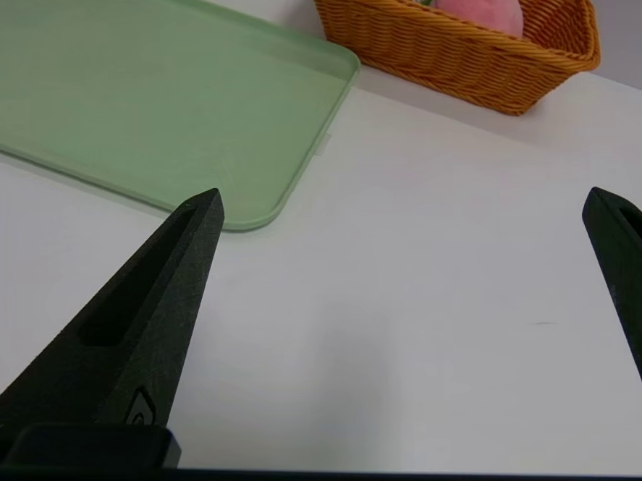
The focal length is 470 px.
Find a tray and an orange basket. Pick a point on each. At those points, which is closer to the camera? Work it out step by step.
Tray: pixel (111, 78), depth ~ 39.9 cm
Orange basket: pixel (488, 67), depth ~ 44.2 cm
Compare the depths: 39.9 < 44.2
Answer: tray
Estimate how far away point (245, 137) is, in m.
0.383
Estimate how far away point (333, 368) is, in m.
0.272
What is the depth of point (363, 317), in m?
0.298
